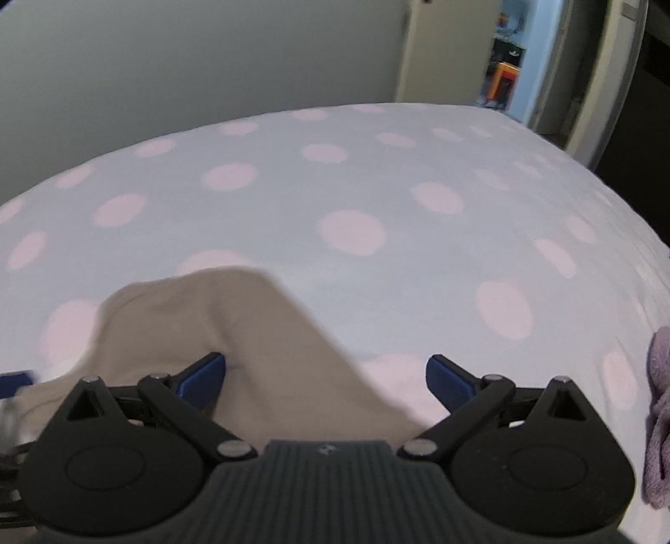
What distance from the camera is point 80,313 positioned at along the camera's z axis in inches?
8.23

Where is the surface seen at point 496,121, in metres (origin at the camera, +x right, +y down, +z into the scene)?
(0.453, -0.424, 0.729)

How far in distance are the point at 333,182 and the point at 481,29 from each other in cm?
184.8

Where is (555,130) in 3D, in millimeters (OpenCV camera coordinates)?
(2571, -1662, 2746)

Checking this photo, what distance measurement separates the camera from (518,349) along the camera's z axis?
0.806 feet

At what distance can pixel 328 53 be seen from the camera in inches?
44.95

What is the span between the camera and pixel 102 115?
832 mm

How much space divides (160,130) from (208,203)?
100.5 centimetres

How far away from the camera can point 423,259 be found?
0.310 metres

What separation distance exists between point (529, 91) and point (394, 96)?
1.948 meters

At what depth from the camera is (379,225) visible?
0.339 metres

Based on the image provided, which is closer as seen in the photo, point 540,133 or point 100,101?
point 100,101

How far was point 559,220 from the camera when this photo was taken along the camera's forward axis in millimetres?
409

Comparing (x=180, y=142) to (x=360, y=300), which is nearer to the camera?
(x=360, y=300)

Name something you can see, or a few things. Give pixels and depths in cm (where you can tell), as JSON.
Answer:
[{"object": "purple fleece", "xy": [659, 420]}, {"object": "bed", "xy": [376, 187], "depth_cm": 39.2}, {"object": "beige garment", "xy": [232, 318]}]

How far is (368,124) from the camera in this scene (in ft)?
1.802

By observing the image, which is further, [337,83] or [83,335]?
[337,83]

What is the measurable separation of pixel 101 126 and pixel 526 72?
333.2cm
